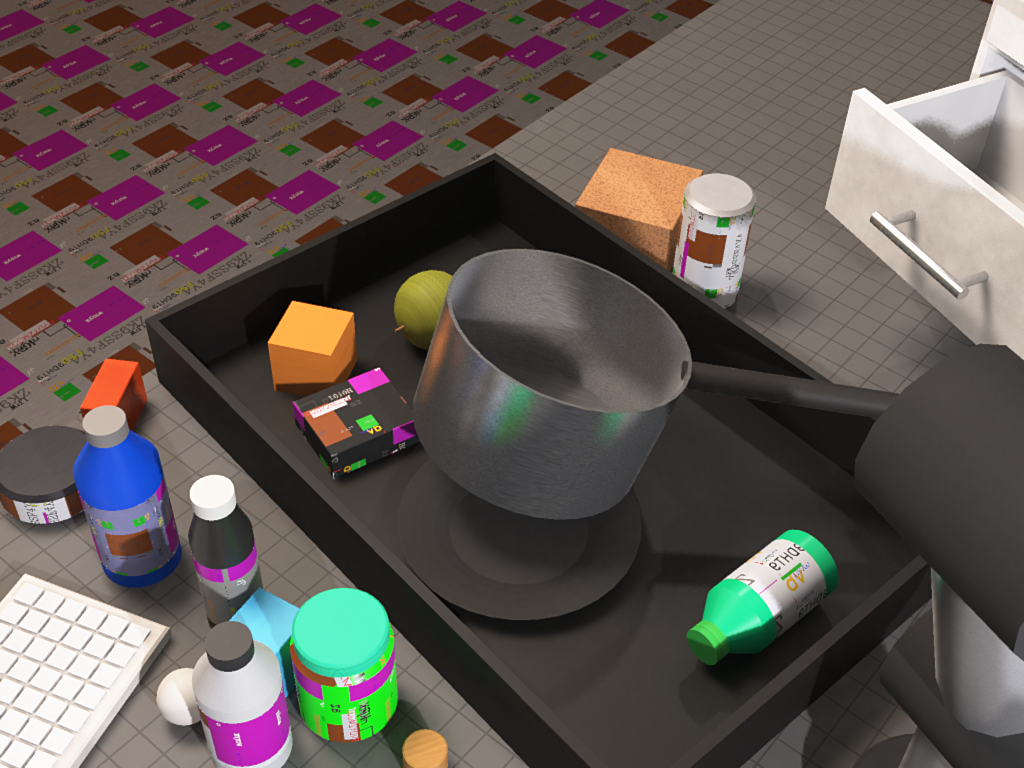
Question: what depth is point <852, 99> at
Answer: 1068 millimeters

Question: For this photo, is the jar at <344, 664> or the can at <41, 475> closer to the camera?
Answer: the jar

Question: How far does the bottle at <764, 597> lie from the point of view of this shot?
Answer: 948 millimeters

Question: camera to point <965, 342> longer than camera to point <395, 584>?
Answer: yes

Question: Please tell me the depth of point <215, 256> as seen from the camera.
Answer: 2251 millimeters

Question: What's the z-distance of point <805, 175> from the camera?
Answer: 1431 millimeters

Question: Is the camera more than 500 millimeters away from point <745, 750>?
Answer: yes

